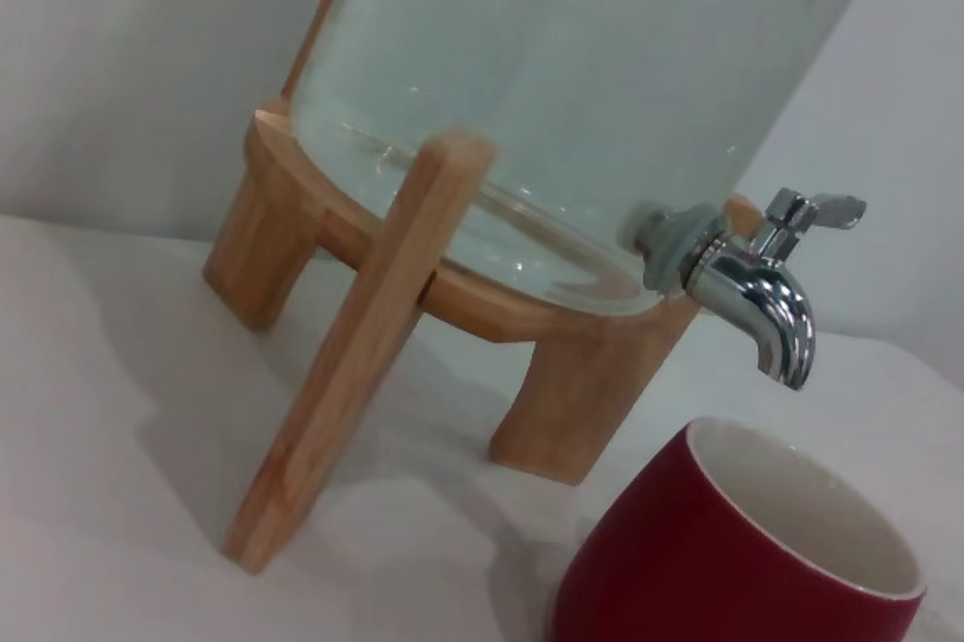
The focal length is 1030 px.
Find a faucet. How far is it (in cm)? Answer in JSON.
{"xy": [747, 288], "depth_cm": 29.3}
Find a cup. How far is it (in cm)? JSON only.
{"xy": [736, 558], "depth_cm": 26.0}
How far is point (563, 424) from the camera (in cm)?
38.9
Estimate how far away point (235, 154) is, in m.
0.447
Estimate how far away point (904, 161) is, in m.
0.699
